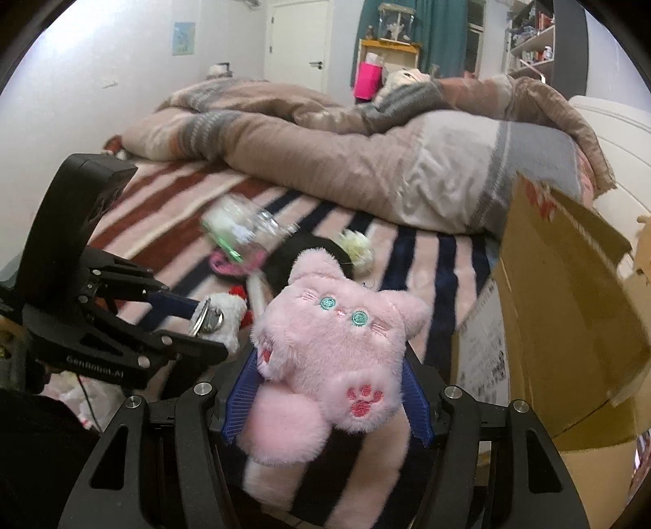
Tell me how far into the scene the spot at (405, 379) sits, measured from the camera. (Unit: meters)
0.094 m
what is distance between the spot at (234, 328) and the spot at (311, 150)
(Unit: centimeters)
32.4 cm
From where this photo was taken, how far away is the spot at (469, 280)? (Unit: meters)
0.302 m
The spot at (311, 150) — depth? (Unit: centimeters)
38.1 cm
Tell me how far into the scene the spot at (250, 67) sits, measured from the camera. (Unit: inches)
88.4 in
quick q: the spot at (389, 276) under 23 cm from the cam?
no
